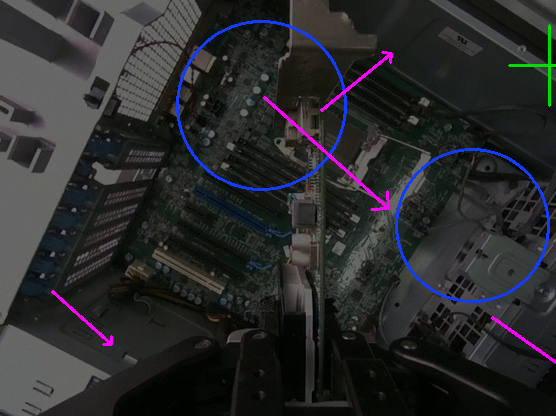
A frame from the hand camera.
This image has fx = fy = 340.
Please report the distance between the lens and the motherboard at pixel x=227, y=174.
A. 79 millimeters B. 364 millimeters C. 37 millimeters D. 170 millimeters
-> B
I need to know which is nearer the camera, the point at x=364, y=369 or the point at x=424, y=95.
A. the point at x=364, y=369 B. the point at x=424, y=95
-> A
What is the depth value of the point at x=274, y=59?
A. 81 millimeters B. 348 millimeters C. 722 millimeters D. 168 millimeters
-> B
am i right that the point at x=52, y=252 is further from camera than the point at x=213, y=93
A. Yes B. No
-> B
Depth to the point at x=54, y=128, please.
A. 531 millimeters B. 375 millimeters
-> B
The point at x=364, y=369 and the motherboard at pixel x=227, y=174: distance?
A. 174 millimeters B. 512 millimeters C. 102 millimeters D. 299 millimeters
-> D
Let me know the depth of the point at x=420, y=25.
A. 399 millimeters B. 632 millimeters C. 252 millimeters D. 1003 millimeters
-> C
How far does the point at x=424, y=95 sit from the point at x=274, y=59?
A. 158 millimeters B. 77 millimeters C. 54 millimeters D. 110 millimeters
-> A
